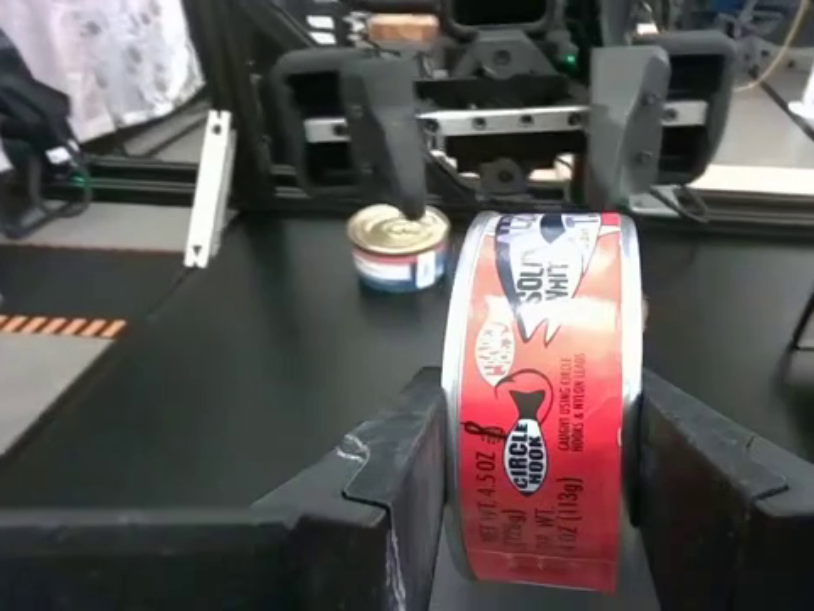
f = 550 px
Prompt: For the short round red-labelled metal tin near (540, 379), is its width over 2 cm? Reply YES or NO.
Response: YES

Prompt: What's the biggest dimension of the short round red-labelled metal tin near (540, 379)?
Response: roughly 7.0 cm

